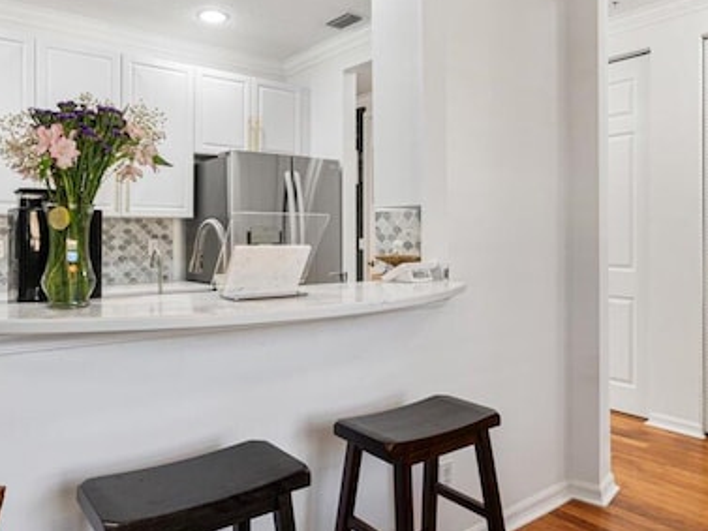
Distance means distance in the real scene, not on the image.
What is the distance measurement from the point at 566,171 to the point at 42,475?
2.41m

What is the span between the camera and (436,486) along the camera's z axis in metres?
1.93

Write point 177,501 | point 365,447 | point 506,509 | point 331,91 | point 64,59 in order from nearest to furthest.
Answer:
point 177,501, point 365,447, point 506,509, point 64,59, point 331,91

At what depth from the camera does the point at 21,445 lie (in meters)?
1.26

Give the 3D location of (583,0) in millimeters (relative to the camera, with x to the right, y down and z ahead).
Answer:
(1036, -1207, 2721)

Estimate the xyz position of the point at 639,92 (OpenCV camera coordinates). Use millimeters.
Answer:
(1803, -1100, 3830)

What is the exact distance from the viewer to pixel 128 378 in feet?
4.62

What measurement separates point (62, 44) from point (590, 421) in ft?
11.4

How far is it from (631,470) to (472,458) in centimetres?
130

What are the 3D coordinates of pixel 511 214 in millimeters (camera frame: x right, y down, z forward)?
(650, -213, 2490)

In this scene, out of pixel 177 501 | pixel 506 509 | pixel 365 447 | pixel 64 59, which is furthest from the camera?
pixel 64 59

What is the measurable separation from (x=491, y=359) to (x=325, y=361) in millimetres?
884

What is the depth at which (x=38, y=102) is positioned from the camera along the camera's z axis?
3.23 meters

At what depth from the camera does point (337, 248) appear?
399 centimetres

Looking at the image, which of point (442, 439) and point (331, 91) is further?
point (331, 91)

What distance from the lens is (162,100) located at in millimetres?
3702

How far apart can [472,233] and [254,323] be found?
120cm

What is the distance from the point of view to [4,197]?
3174 mm

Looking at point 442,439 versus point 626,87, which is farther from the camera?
point 626,87

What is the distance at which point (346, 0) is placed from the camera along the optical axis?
3.32 metres

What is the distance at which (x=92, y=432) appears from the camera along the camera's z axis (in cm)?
136

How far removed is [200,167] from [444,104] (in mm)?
2213

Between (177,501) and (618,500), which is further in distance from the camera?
(618,500)
